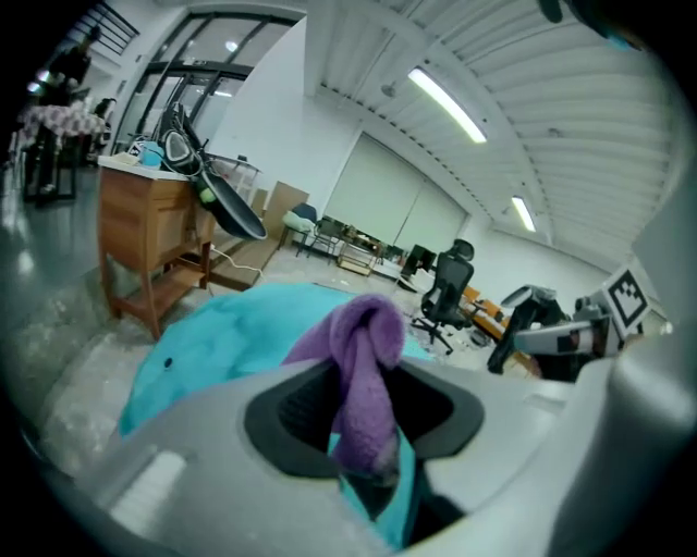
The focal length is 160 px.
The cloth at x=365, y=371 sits 0.07 metres from the camera.
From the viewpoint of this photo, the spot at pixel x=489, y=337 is 2.93 metres away.
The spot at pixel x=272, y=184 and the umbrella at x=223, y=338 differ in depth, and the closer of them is the umbrella at x=223, y=338.
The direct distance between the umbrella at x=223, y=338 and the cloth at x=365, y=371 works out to 0.28 metres.
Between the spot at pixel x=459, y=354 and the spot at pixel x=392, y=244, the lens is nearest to the spot at pixel x=459, y=354.
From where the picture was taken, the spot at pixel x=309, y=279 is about 2.00 metres away.
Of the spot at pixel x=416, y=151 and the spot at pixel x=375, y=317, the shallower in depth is the spot at pixel x=375, y=317.
